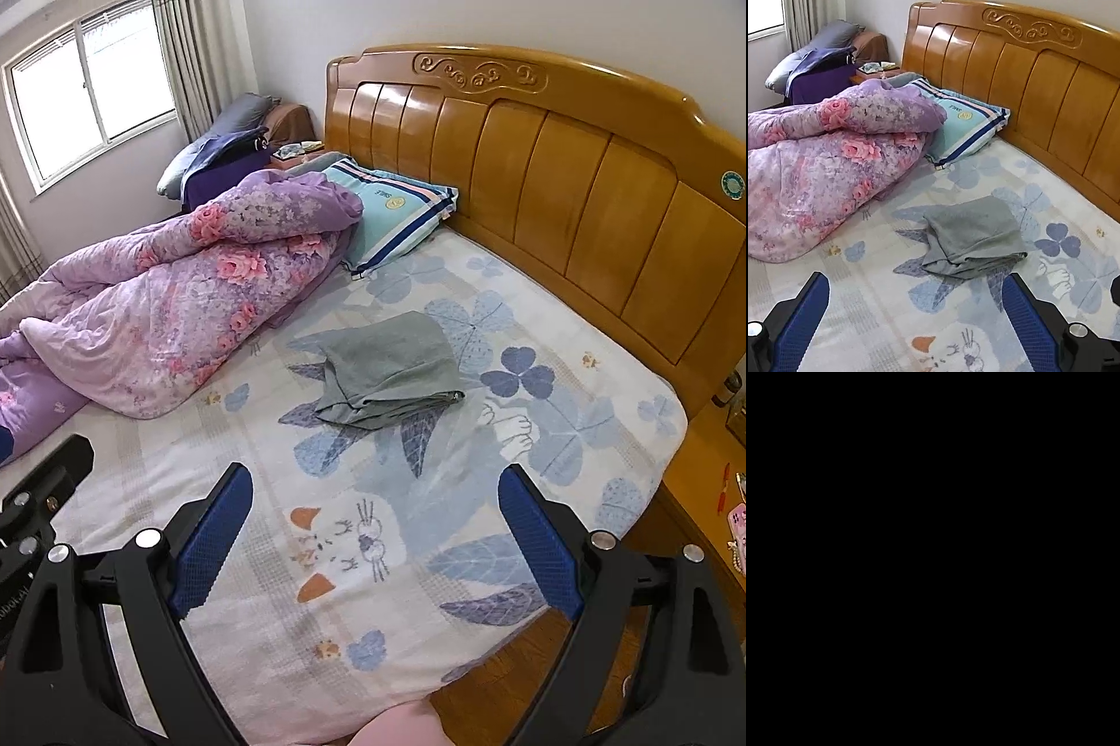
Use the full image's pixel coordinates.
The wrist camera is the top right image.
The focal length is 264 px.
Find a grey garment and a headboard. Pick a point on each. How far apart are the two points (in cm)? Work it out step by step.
Grey garment: at (974, 237), depth ≈ 64.9 cm
Headboard: at (1088, 109), depth ≈ 69.3 cm
Offset across the image ≈ 58.0 cm
Depth offset = 69.3 − 64.9 = 4.4 cm
Distance = √(offset across the image² + depth offset²) = √(58.0² + 4.4²) = 58.2 cm
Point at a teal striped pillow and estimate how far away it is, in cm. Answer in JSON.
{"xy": [967, 131], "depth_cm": 96.8}
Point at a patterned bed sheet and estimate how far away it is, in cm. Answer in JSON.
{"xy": [872, 360], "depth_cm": 46.5}
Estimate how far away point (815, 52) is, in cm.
170.1
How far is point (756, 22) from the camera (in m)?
1.918
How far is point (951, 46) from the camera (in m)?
1.132
